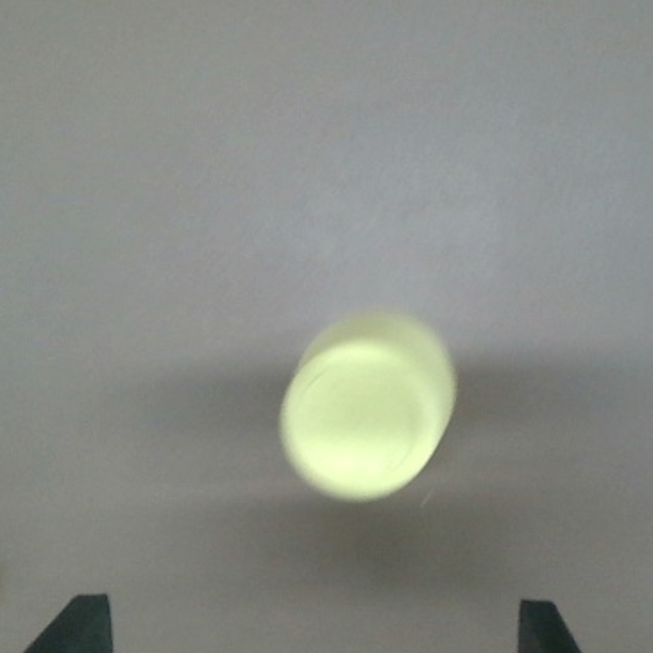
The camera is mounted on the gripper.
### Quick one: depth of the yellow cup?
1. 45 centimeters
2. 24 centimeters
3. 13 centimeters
2

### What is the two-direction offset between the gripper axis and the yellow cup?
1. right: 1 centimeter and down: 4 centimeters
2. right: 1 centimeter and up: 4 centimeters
2

